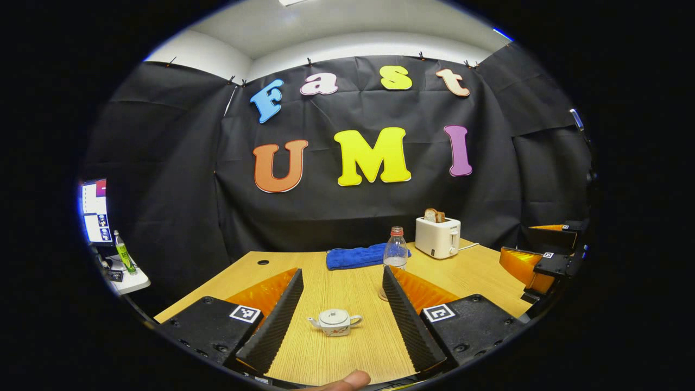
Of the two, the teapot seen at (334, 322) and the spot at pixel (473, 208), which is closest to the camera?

The teapot seen at (334, 322) is closest.

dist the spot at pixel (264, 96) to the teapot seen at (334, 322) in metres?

Straight line: 1.294m.

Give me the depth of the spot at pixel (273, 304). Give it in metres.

It's roughly 0.083m from the lens.

